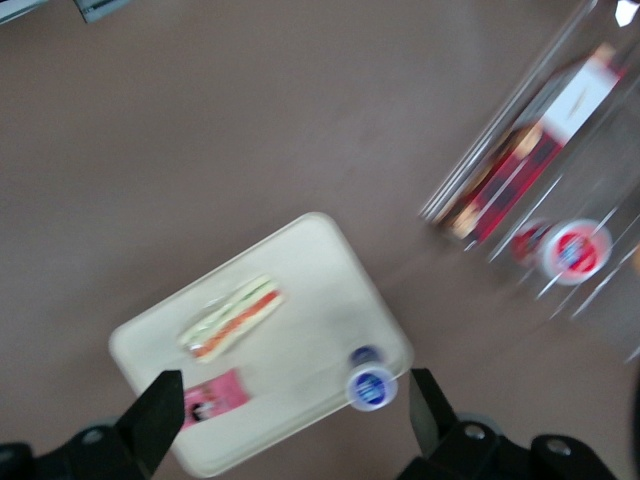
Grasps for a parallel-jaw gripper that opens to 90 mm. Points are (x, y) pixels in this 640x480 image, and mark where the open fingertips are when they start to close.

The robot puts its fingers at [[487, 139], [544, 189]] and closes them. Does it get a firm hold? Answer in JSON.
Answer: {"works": true}

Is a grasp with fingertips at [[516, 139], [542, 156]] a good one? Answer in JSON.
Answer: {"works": false, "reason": "too_narrow"}

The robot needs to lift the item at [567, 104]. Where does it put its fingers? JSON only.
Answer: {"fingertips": [[495, 130], [554, 176]]}

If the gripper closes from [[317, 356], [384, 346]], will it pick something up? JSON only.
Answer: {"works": false, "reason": "slips"}

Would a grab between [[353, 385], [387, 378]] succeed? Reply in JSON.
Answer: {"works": false, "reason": "too_narrow"}

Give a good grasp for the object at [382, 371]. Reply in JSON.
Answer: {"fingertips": [[340, 381], [399, 375]]}

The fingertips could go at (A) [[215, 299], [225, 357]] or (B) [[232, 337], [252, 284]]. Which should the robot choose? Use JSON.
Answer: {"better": "A", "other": "too_narrow"}

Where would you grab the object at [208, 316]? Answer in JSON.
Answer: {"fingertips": [[214, 299], [247, 340]]}

